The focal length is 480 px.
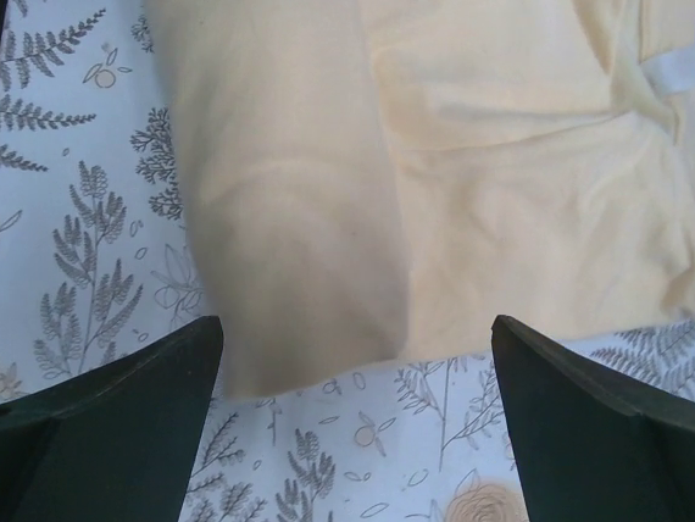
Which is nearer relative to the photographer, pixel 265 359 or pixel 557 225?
pixel 265 359

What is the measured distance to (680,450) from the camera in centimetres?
6.0

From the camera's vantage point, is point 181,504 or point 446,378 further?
point 446,378

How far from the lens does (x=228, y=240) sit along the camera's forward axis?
0.599 feet

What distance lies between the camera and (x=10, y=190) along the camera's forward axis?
7.43 inches

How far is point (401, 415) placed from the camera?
22.0 centimetres

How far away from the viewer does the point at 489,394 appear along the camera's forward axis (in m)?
0.229

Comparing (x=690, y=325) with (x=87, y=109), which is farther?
(x=690, y=325)

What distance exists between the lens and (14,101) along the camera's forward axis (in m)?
0.189

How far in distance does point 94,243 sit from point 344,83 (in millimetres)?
119

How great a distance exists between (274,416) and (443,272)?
0.098m

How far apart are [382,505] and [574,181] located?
0.576 feet

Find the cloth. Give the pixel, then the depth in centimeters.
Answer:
(457, 151), 21.1 centimeters

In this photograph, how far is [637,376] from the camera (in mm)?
247

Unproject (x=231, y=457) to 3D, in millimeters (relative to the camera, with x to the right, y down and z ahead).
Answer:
(-50, 84, 205)

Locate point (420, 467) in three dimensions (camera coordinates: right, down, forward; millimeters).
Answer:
(34, 97, 222)

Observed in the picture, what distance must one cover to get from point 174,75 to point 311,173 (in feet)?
0.212

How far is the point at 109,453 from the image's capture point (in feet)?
0.275
